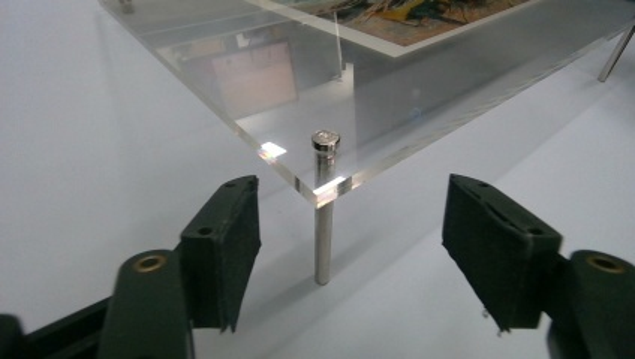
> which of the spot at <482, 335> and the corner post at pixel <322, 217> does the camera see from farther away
spot at <482, 335>
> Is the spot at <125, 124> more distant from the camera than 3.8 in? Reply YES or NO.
YES
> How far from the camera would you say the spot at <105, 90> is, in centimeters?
18.0
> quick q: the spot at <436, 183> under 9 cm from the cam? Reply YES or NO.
NO
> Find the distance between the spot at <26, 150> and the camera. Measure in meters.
0.150
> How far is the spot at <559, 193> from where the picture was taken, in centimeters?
18.3
